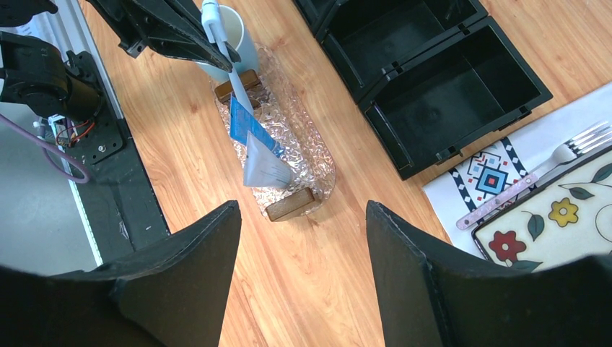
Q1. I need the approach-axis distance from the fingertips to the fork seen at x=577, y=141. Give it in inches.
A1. 7.8 in

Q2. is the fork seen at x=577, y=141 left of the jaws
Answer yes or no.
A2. no

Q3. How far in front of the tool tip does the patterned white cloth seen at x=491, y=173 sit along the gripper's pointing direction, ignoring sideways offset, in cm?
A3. 17.7 cm

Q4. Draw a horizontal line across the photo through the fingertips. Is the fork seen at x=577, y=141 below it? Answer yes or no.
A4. no

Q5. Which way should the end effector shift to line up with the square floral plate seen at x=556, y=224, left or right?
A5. right

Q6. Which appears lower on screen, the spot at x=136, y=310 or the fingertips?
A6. the spot at x=136, y=310

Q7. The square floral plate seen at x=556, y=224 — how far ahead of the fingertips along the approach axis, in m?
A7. 0.111 m

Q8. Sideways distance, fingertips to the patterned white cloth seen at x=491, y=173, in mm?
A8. right 254 mm

